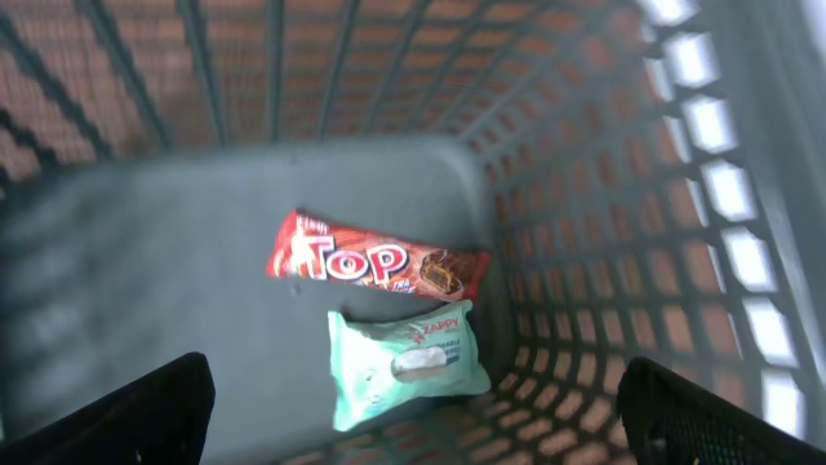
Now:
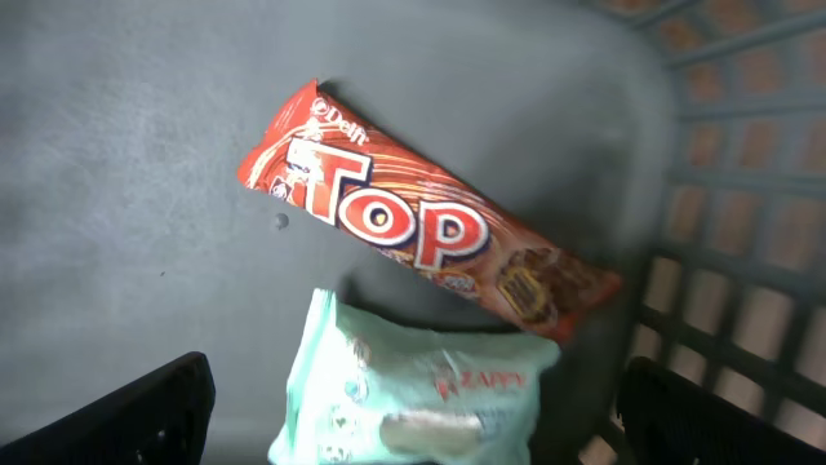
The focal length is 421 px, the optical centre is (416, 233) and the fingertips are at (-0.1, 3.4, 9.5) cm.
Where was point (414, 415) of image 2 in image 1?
[407, 357]
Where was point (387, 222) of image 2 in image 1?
[353, 265]
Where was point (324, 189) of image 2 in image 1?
[315, 260]
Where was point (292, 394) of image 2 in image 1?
[336, 377]
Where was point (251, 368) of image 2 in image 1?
[305, 381]
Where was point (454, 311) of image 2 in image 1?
[408, 305]
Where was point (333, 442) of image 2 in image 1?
[369, 393]
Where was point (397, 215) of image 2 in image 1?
[356, 260]
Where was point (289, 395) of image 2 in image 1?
[335, 378]
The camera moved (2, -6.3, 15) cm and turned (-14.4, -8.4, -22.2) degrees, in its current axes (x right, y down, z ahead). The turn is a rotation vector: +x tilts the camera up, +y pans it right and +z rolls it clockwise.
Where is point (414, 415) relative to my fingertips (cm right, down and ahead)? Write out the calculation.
Same point in image 1: (407, 357)
Lens distortion: small
Corrected for the turn = (407, 357) rotated by (14.4, 8.4, 22.2) degrees = (442, 250)
Shift in y = 250 - 415 = -165 px
Pixels from centre = 250 - 233 = 17 px
Depth = (focal length × move down - pixels from centre × move ahead) / shift = (421 × (-6.3) - 17 × 15) / (-165) = (-2652.3 - 255) / (-165) = -2907.3 / (-165) = 17.6 cm
Right of the camera = (x - centre x) × depth / focal length = (414 - 416) × 17.6 / 421 = -0.1 cm
Down from the camera = (y - centre y) × depth / focal length = (415 - 233) × 17.6 / 421 = 7.6 cm
From the fingertips = (right, down, depth) - fingertips = (-0.1, 7.6, 17.6) - (-0.1, 3.4, 9.5) = (0.0, 4.2, 8.1) cm
Between the fingers? no
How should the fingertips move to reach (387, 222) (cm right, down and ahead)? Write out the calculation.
Same point in image 1: (353, 265)
Lens distortion: small
Corrected for the turn = (353, 265) rotated by (14.4, 8.4, 22.2) degrees = (426, 146)
Shift in y = 146 - 222 = -76 px
Pixels from centre = 146 - 233 = -87 px
Depth = (focal length × move down - pixels from centre × move ahead) / shift = (421 × (-6.3) - (-87) × 15) / (-76) = (-2652.3 - (-1305)) / (-76) = -1347.3 / (-76) = 17.7 cm
Right of the camera = (x - centre x) × depth / focal length = (387 - 416) × 17.7 / 421 = -1.2 cm
Down from the camera = (y - centre y) × depth / focal length = (222 - 233) × 17.7 / 421 = -0.5 cm
From the fingertips = (right, down, depth) - fingertips = (-1.2, -0.5, 17.7) - (-0.1, 3.4, 9.5) = (-1.1, -3.9, 8.2) cm
Between the fingers? no
